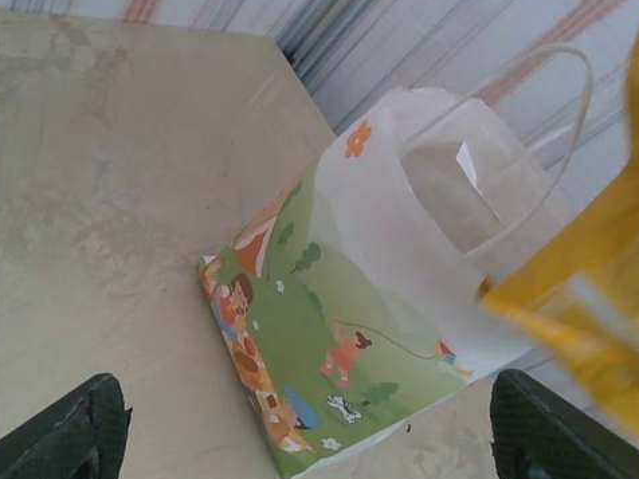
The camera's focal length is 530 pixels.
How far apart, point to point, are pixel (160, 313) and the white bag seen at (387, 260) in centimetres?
22.9

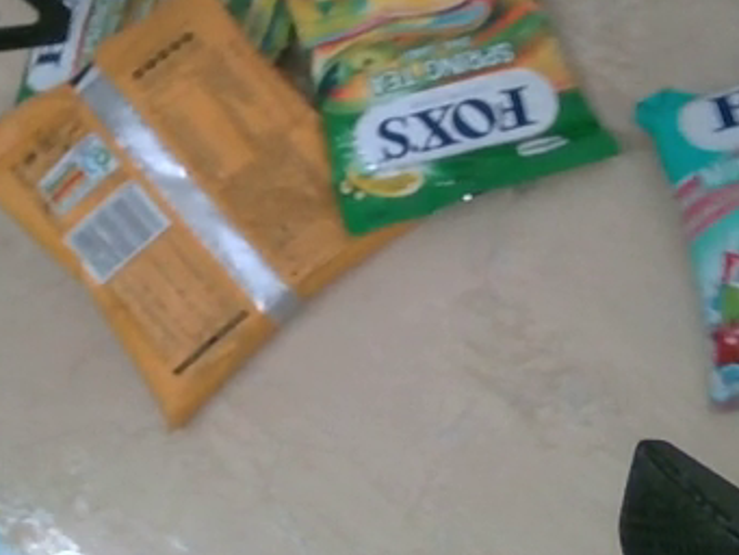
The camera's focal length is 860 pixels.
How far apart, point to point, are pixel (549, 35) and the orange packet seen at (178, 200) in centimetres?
20.1

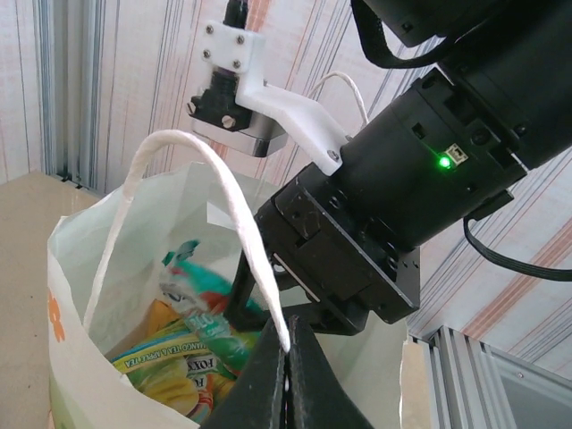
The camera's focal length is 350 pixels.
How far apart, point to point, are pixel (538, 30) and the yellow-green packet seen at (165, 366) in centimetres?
29.3

